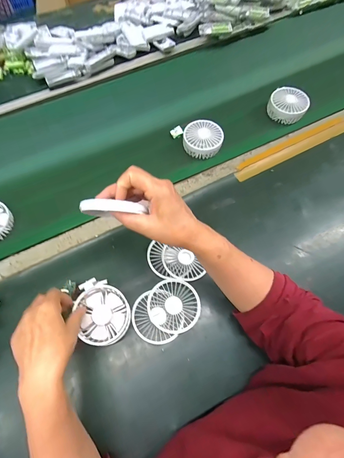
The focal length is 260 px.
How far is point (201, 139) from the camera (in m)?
0.579
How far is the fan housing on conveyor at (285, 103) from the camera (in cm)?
62.8
